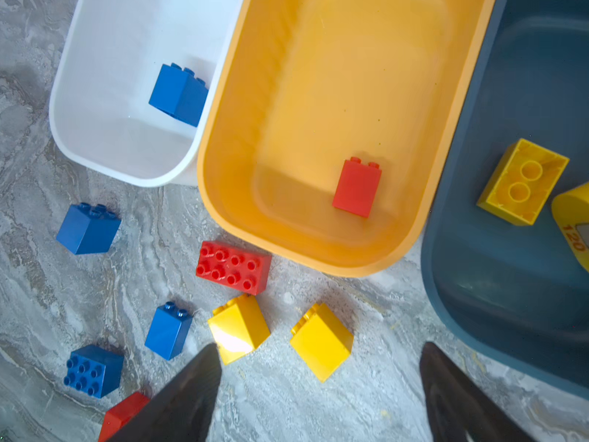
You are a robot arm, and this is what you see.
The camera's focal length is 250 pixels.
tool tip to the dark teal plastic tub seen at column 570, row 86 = 0.255 meters
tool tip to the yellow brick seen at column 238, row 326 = 0.134 meters
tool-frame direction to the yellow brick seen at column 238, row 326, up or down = down
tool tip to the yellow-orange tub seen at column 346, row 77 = 0.215 meters
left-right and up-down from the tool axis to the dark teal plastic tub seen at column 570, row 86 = right 0.193 meters, then up 0.084 meters
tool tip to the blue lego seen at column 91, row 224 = 0.278 meters
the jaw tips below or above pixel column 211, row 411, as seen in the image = above
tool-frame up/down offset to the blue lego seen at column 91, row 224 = down 0.033 meters
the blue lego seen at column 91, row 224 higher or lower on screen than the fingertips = higher
